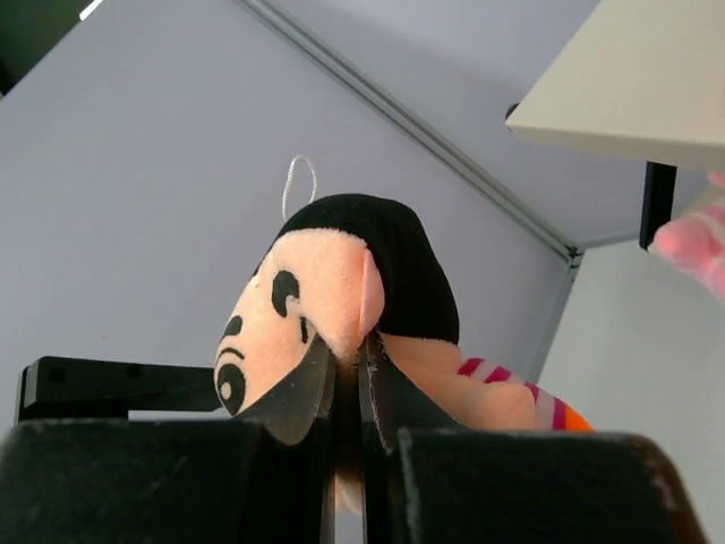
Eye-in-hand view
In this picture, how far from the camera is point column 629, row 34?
About 11.1 inches from the camera.
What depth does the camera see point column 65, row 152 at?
Close to 23.8 inches.
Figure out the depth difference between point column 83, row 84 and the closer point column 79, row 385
16.5 inches more distance.
